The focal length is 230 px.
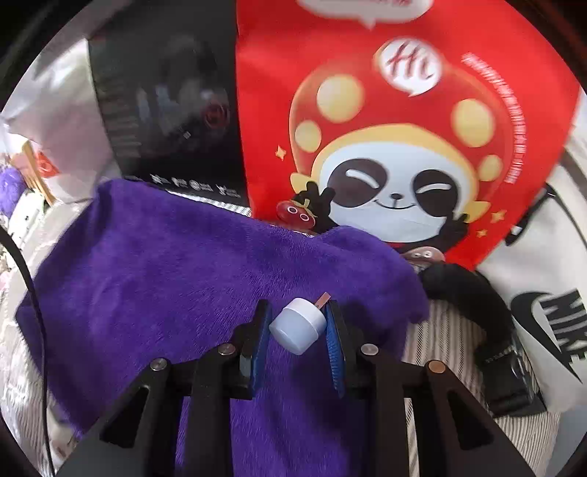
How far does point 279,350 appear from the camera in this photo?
13.8cm

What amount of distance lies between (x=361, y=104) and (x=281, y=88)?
4.8cm

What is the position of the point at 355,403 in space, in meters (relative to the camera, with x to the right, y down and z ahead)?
(0.036, 0.096, 0.114)

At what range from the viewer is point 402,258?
138 millimetres

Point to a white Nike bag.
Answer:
[543,293]

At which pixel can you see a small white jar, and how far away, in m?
(299, 324), 0.103 m

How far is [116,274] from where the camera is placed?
6.32 inches

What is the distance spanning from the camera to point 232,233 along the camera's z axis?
0.17 meters

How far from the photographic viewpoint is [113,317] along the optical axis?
13.6cm

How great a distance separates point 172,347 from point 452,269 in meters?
0.23

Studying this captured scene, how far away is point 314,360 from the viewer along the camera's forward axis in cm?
13.4

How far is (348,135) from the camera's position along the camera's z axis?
12.0cm

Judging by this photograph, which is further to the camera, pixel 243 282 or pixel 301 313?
pixel 243 282

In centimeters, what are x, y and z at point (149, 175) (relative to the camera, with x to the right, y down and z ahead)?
(-17.7, -8.9, 21.7)

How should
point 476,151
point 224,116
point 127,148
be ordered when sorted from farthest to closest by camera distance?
1. point 127,148
2. point 224,116
3. point 476,151

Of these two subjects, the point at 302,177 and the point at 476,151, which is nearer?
the point at 476,151

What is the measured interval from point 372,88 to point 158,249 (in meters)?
0.21

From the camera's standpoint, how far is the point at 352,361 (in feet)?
0.24

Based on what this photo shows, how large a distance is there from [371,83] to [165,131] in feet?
0.60
